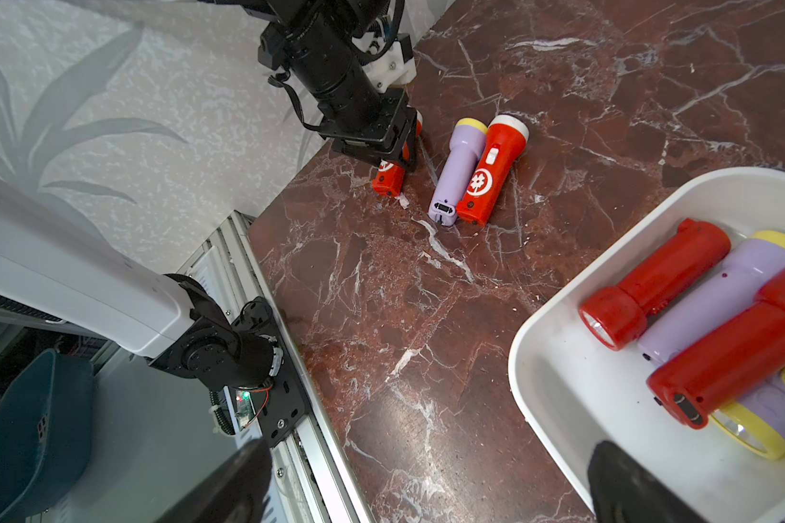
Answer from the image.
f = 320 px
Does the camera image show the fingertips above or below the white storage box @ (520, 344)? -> below
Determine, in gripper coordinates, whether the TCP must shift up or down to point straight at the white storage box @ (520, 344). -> down
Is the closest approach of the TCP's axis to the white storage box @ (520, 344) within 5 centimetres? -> nope
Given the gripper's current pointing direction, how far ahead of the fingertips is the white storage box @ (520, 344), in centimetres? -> ~15 centimetres
